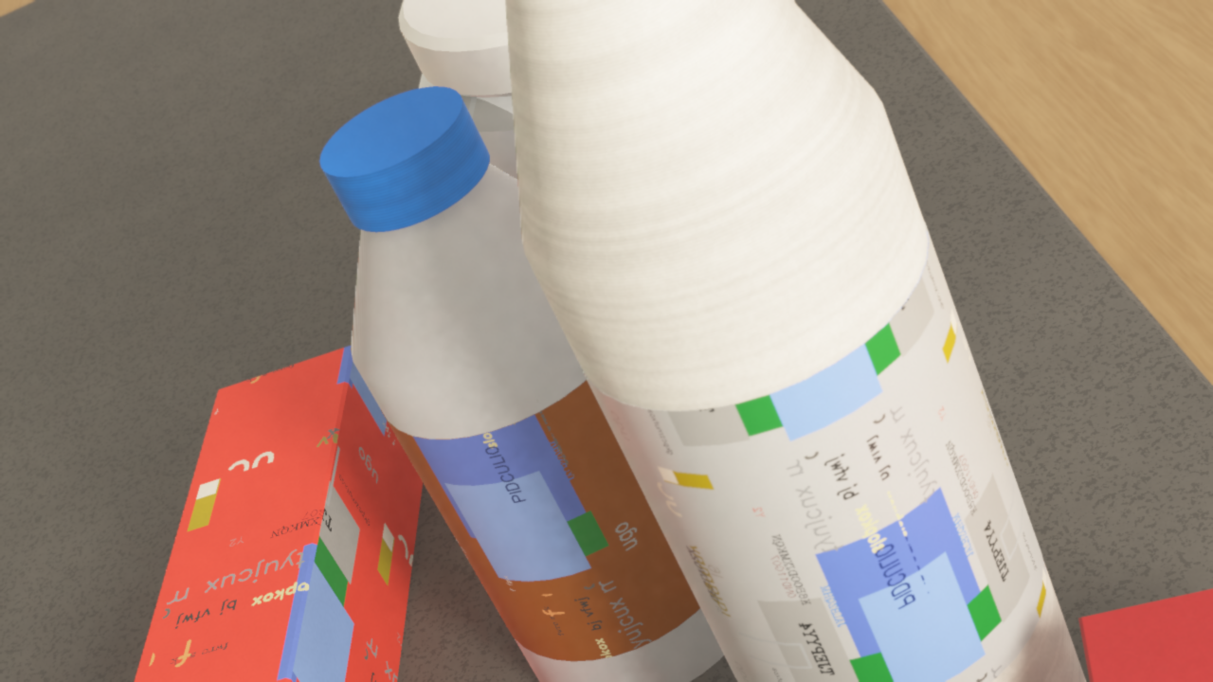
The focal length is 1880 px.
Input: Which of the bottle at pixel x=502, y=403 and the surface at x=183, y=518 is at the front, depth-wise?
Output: bottle at pixel x=502, y=403
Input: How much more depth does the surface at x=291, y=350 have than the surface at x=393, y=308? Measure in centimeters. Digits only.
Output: 22.9
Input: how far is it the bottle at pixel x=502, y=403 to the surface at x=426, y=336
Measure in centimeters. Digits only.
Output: 1.9
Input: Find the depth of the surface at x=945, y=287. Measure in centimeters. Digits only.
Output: 30.1
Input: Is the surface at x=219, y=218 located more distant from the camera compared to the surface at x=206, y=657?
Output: Yes.
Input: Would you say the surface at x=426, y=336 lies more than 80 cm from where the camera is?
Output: No.
